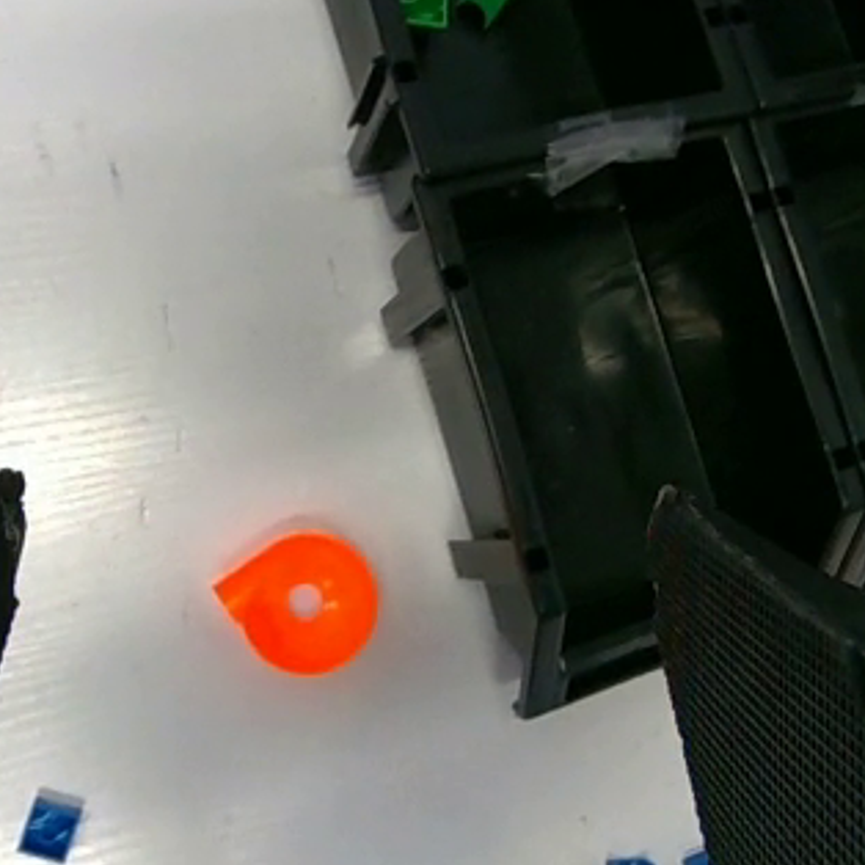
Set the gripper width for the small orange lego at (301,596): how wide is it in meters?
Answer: ~0.047 m.
